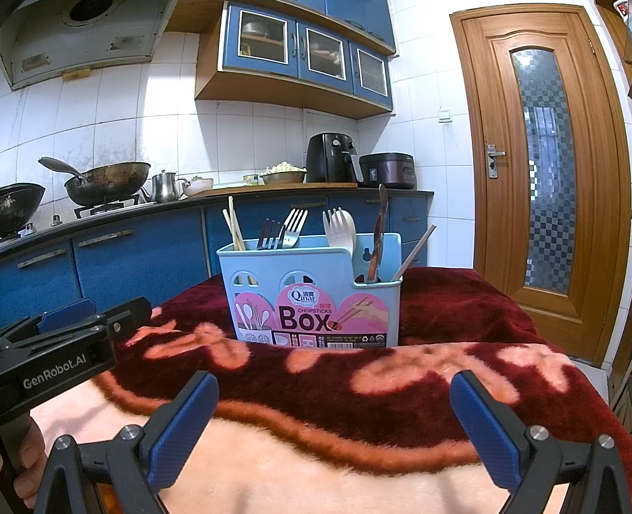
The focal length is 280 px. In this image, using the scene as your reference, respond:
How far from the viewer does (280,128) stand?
4.682ft

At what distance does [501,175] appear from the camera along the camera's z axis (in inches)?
45.91

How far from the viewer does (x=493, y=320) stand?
29.0 cm

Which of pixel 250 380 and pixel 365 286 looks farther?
pixel 365 286

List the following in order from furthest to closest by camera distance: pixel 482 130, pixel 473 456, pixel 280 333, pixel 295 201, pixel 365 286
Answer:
1. pixel 482 130
2. pixel 295 201
3. pixel 280 333
4. pixel 365 286
5. pixel 473 456

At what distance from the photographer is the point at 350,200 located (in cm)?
110.3

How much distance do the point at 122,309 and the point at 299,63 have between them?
132.2cm

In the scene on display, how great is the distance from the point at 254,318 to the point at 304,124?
4.895 ft

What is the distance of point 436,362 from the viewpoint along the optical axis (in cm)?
22.3

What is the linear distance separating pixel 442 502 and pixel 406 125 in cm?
177.4

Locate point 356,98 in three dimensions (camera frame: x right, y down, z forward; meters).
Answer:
(0.203, -0.868, 1.351)

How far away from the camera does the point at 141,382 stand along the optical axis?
0.713 feet

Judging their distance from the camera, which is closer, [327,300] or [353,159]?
[327,300]

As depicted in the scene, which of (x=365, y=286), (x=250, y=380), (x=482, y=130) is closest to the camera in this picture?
(x=250, y=380)

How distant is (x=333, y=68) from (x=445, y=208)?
0.972m

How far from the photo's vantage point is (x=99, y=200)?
2.269 ft

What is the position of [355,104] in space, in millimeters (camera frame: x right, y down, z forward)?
(212, -888, 1457)

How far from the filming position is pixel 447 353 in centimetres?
23.0

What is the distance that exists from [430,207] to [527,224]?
0.573m

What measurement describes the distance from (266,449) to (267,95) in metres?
1.439

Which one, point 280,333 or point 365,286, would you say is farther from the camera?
point 280,333

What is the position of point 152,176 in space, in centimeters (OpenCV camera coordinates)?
(-70.7, -36.8, 104.3)

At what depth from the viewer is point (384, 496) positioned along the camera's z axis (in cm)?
10.3
